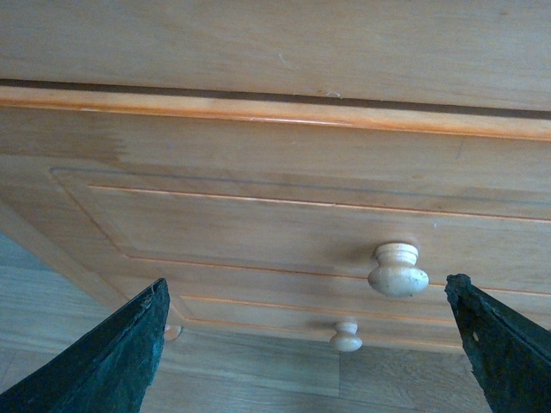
What left-right shift would put the TCP in line with the round knob at (397, 277)?
That's 3.9 cm right.
If the hand keeps moving straight where it points, how far until the fingertips are level with the round knob at (397, 277)?
2.7 cm.
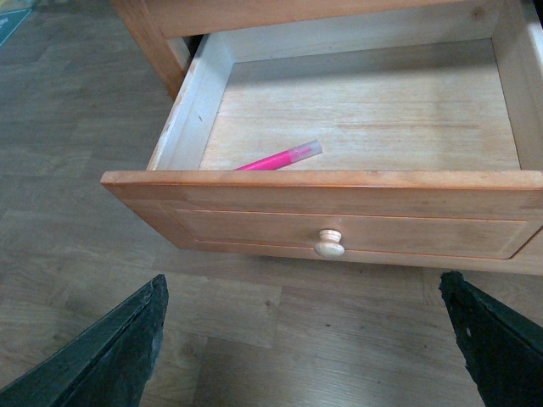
What left-right shift would put the TCP in line with the pink marker?
That's 0.4 cm left.
If the hand keeps moving straight where it points, how far until the fingertips are level with the drawer at (419, 99)?
31.5 cm.
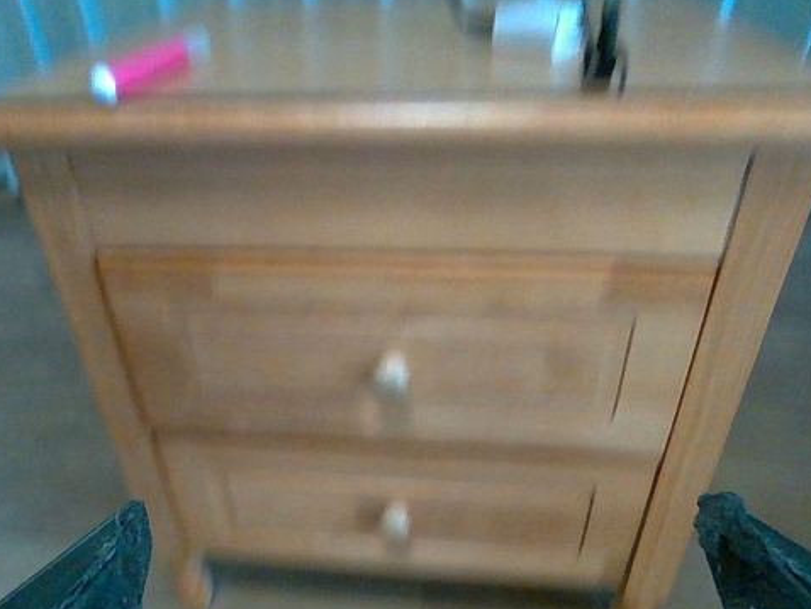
What left-right shift would put the TCP in line with the pink marker?
That's 14.1 cm left.
If the hand keeps moving straight where it points, how far until the fingertips are level with the drawer at (452, 350)?
30.8 cm.
